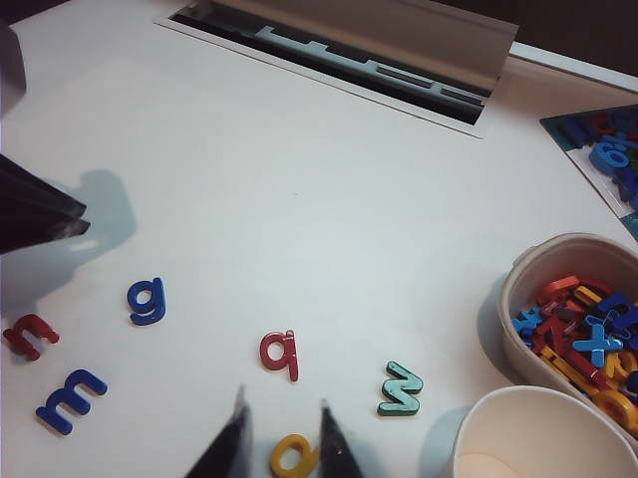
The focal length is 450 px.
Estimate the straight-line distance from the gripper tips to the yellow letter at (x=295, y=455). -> 18.0 centimetres
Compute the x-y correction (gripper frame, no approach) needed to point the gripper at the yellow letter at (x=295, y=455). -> 0.9 centimetres to the left and 15.5 centimetres down
